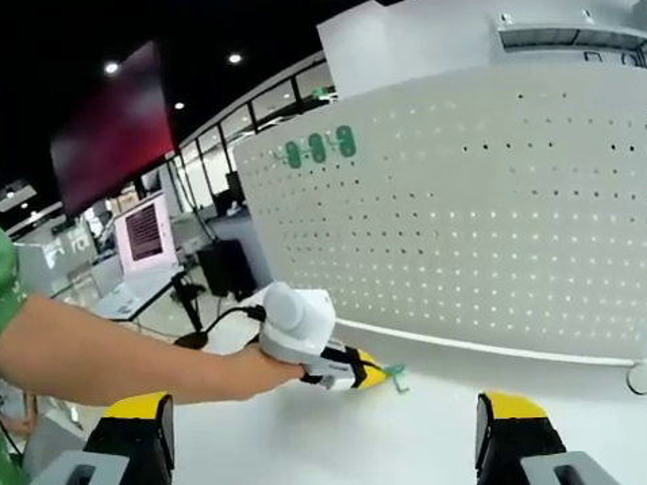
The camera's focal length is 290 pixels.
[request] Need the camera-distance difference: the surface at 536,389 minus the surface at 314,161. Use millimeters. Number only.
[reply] -174
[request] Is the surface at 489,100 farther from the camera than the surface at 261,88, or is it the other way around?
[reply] surface at 261,88
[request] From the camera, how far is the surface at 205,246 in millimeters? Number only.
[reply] 2617
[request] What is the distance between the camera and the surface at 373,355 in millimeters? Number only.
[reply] 416
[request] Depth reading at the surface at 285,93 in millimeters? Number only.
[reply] 3918
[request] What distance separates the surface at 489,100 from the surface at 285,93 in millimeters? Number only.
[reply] 4313
